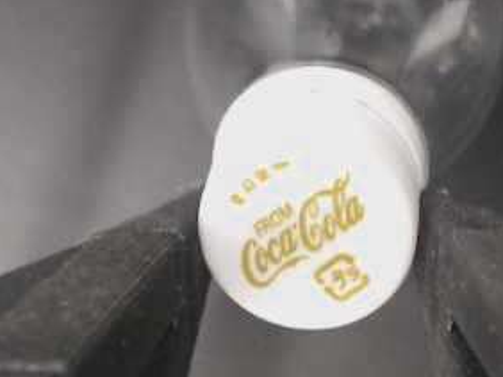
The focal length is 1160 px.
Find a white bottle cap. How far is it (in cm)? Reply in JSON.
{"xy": [311, 218], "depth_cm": 14.0}
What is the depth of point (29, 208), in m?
0.357
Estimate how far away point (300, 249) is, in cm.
14.1
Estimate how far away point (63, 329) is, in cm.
9.9
